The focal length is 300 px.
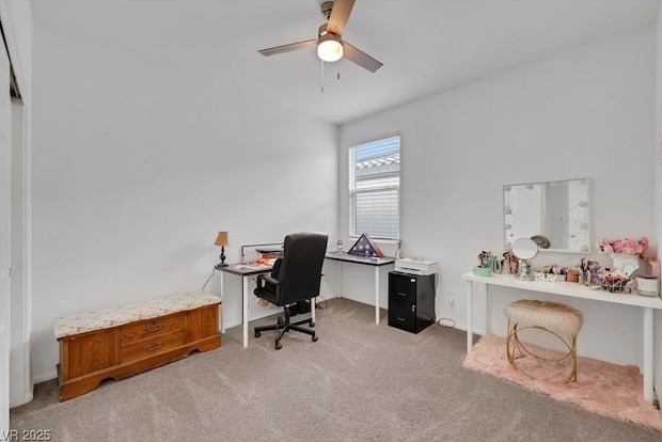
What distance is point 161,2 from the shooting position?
212cm

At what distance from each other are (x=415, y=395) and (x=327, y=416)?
2.23 feet

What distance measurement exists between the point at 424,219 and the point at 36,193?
3788 mm

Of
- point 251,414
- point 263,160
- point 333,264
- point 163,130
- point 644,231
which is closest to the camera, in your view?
point 251,414

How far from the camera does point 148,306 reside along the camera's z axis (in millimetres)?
2712

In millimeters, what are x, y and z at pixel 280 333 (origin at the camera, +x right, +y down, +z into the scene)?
(-554, 1230, 3284)

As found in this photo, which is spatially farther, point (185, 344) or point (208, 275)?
point (208, 275)

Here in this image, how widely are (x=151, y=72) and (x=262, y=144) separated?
136 centimetres

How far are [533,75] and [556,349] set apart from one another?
8.63 feet

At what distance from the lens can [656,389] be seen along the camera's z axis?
213 centimetres

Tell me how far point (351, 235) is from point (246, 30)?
311 centimetres

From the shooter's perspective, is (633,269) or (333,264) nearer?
(633,269)

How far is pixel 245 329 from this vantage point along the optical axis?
9.89 ft

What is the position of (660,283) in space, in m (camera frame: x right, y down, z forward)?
(2.30, 0.44, 2.09)

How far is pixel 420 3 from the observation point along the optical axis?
211cm

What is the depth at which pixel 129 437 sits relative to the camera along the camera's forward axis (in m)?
1.79

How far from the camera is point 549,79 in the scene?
2815 millimetres

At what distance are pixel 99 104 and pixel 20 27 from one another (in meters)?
0.80

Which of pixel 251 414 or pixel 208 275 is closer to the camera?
pixel 251 414

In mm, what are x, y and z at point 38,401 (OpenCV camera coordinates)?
(-2058, 1275, 2125)

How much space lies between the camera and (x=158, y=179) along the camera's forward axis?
3017mm

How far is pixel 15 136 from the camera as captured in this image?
2153 mm

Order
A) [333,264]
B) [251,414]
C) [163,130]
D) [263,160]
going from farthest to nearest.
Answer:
[333,264] > [263,160] > [163,130] > [251,414]
